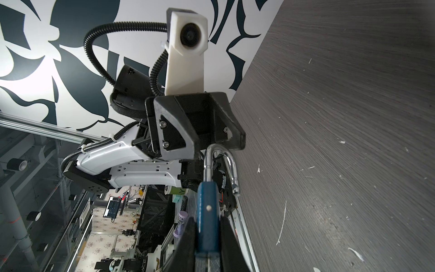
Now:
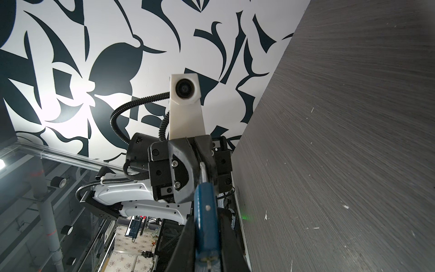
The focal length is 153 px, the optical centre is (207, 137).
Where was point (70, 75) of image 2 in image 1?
[23, 15]
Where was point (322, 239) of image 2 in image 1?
[317, 175]
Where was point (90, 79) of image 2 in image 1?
[51, 23]
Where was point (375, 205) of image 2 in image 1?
[372, 133]
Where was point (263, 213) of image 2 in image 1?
[255, 168]
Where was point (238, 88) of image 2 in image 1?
[228, 50]
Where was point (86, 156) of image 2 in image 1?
[54, 123]
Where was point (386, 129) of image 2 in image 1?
[387, 64]
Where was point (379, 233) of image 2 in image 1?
[375, 156]
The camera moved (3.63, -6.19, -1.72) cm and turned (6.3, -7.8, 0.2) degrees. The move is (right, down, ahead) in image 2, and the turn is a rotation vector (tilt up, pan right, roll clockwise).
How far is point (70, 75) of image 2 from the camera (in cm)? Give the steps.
Same point in image 1: (23, 15)
Lens distortion: small, but non-square pixels can throw off triangulation
Depth ≈ 56.0 cm
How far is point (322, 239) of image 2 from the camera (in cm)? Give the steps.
Same point in image 1: (317, 175)
Lens distortion: small, but non-square pixels can throw off triangulation
Depth ≈ 22.9 cm
